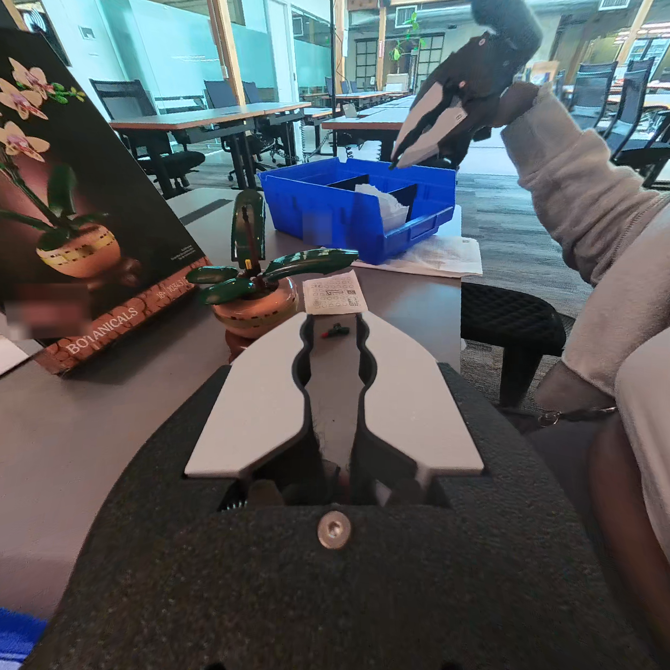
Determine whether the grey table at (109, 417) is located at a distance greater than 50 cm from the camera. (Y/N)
N
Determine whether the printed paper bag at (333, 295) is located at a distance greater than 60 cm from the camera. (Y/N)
N
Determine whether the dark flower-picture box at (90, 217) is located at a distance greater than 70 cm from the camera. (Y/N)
N
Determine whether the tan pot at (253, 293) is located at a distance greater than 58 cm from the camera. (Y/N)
N
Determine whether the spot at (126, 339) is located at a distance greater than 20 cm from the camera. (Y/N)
Y
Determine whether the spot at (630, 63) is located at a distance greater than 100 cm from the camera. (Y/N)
Y
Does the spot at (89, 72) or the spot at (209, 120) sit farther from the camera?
That would be the spot at (89, 72).
